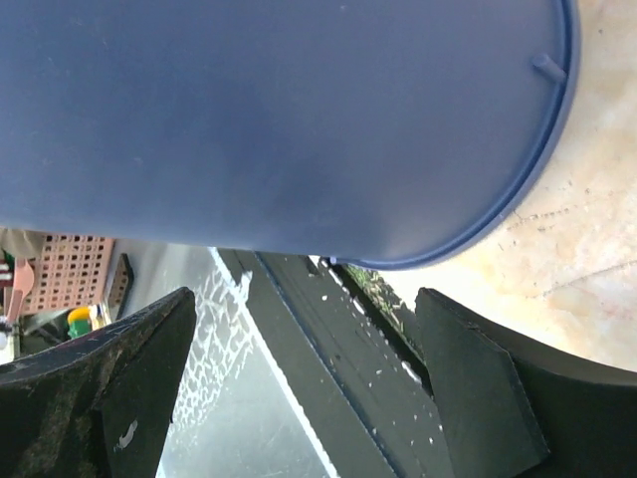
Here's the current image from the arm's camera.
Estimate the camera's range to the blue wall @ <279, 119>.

5.0 in

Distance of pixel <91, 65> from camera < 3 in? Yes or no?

No

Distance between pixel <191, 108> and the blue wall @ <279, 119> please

1.1 in

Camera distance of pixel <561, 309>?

7.9 in

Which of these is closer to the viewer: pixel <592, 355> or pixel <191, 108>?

Pixel <191, 108>

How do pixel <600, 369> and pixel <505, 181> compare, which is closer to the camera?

Pixel <600, 369>

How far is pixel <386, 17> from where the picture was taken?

4.8 in

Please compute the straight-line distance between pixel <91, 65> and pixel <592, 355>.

9.2 in

